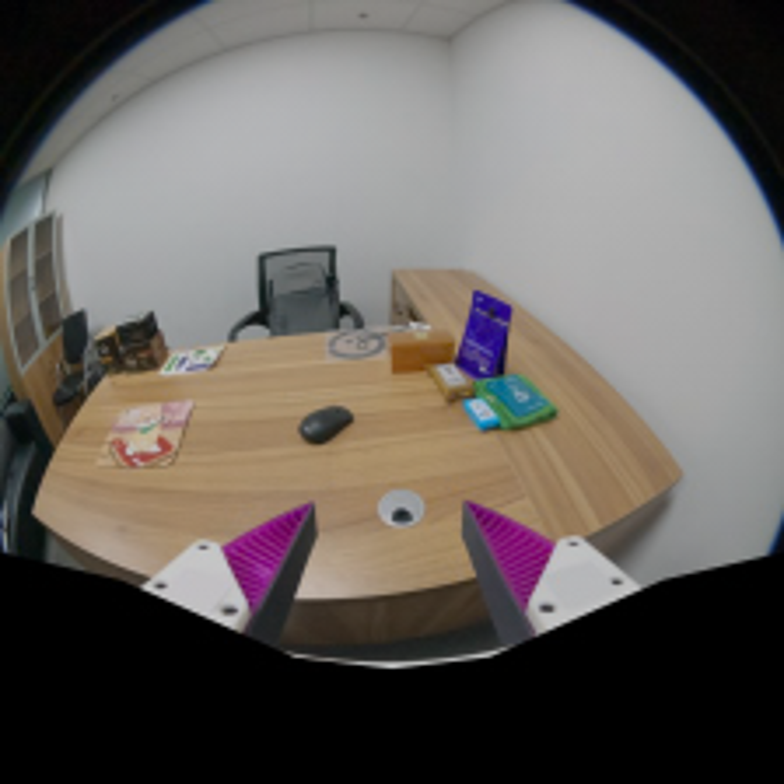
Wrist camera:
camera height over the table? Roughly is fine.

40 cm.

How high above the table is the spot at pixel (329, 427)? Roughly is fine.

2 cm.

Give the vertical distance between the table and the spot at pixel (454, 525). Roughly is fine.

0 cm.

